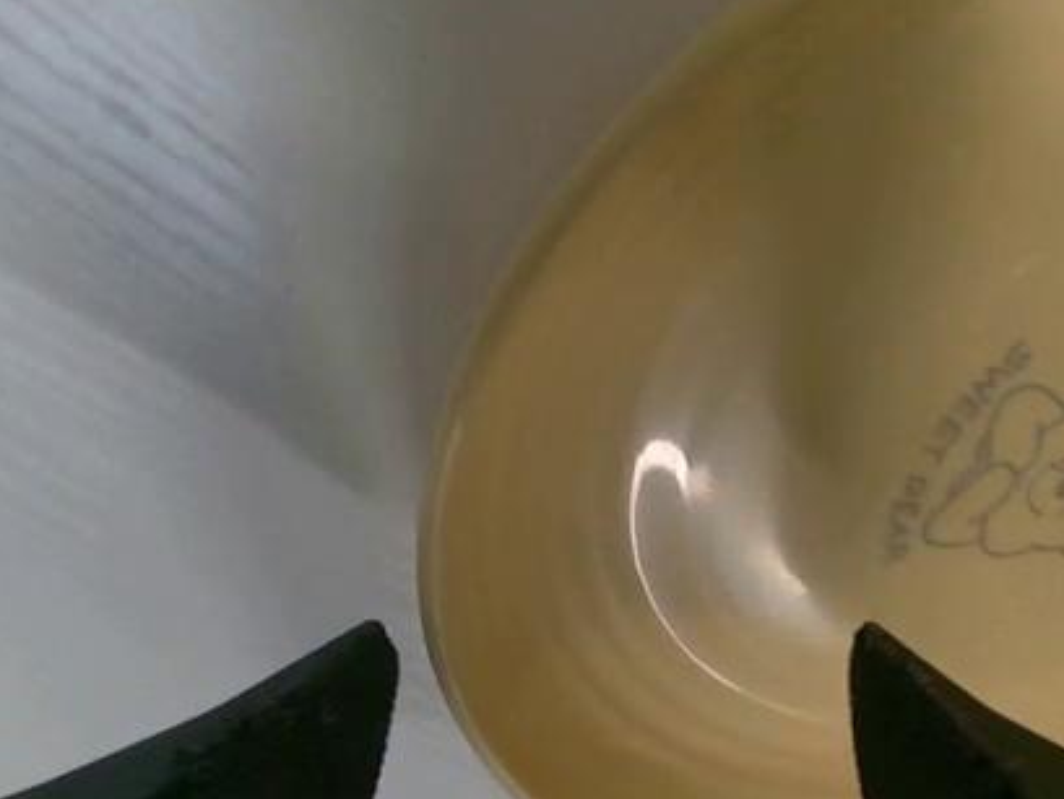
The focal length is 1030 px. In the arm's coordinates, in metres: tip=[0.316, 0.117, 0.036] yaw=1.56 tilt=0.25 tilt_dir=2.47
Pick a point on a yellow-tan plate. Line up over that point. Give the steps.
Yellow-tan plate: at (1015, 305)
Where the gripper would land: (599, 542)
Offset right in the image ≈ 0.062 m
Offset up in the image ≈ 0.039 m
Image right, in the arm's axes = (cos(yaw), sin(yaw)) = (cos(1.56), sin(1.56)) = (0.011, 1.000)
Image up, in the arm's axes = (-sin(yaw), cos(yaw)) = (-1.000, 0.011)
Move = offset right × image right + offset up × image up = 0.062 × (0.011, 1.000) + 0.039 × (-1.000, 0.011) = (-0.038, 0.062) m
Target = tip + move = (0.316, 0.117) + (-0.038, 0.062) = (0.278, 0.179) m
Length of the move = √((-0.038)² + 0.062²) = 0.073 m
Lined up before the move (within 0.02 m)? 0.073 ≥ 0.02, so no
